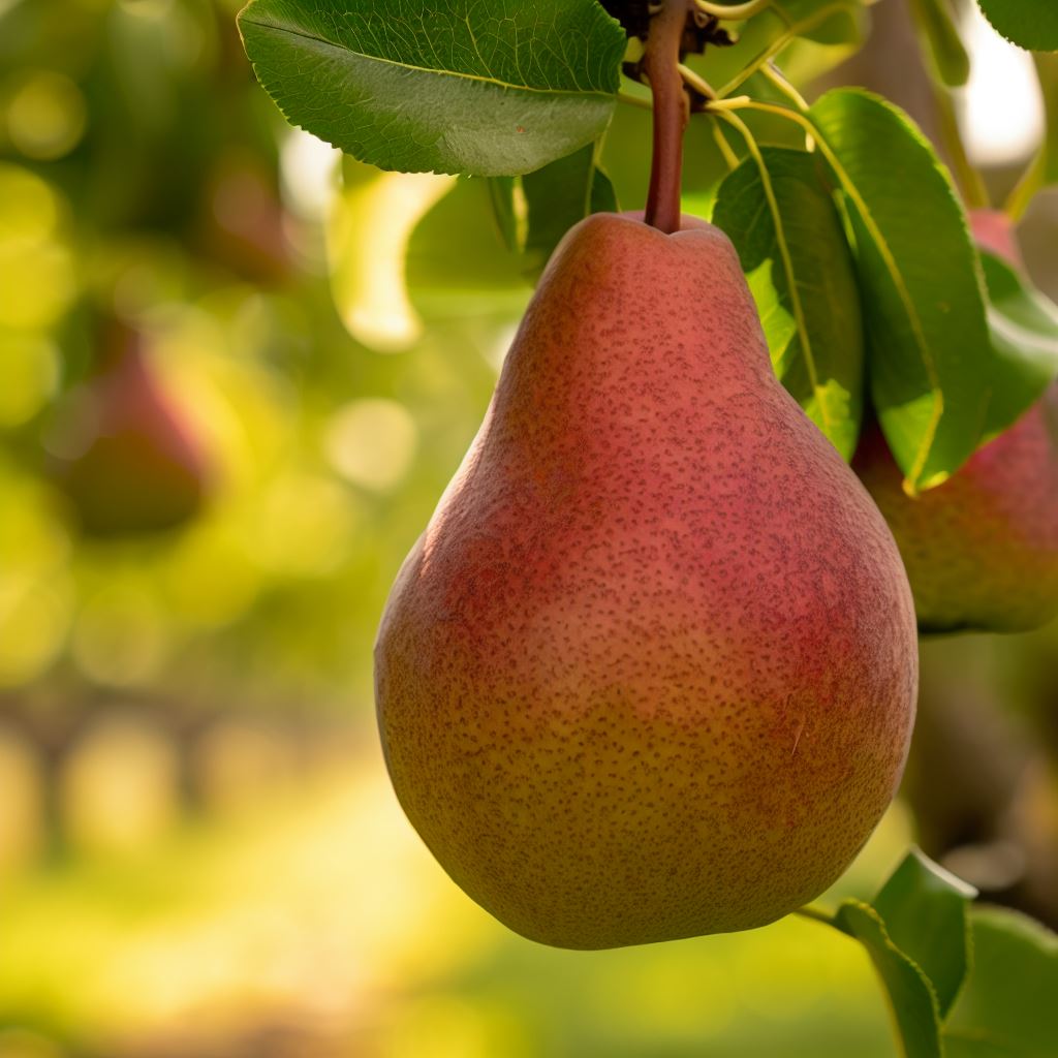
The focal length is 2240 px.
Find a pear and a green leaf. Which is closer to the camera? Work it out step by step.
Pear: pixel (646, 621), depth ~ 28.8 cm
Green leaf: pixel (911, 285), depth ~ 34.3 cm
Depths: 28.8 < 34.3
Closer: pear
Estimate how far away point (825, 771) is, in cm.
29.5
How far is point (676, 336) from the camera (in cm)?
32.0
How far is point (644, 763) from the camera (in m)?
0.29
